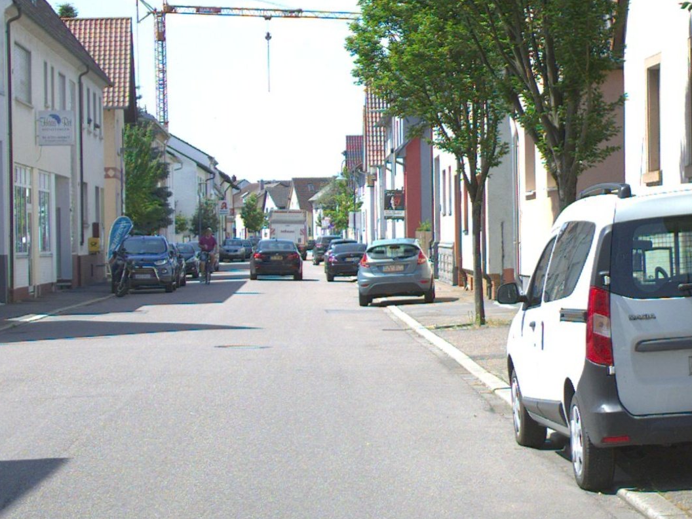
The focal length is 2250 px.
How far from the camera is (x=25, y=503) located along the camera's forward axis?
504 inches

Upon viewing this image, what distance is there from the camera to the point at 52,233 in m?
58.0

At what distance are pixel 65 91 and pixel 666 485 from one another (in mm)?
49072

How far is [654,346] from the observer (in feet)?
42.4

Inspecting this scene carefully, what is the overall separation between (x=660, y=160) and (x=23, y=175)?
82.5 feet

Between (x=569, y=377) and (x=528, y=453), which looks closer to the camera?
(x=569, y=377)

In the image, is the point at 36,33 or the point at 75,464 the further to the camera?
the point at 36,33

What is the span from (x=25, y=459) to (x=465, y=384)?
8038 millimetres

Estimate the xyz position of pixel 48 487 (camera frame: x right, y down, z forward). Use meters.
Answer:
(-1.81, 1.38, 13.74)

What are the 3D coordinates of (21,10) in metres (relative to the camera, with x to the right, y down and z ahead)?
(-7.50, -5.72, 52.35)

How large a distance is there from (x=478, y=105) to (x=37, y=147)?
20.9m

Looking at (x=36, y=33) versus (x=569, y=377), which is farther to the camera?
(x=36, y=33)

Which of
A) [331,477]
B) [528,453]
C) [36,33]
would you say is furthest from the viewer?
[36,33]

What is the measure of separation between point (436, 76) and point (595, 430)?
23.1m

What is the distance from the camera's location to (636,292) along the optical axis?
12.9m

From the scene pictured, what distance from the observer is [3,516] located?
483 inches

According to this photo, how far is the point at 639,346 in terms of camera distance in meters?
12.9

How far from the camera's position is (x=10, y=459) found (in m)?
15.4

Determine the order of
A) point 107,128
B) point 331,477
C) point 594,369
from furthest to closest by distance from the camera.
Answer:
point 107,128, point 331,477, point 594,369

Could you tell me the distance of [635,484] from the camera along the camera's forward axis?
1356 cm

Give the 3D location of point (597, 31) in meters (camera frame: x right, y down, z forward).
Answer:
(2.51, -2.26, 22.39)

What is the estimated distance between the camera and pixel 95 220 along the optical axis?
67.7 metres

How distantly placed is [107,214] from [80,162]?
915 centimetres
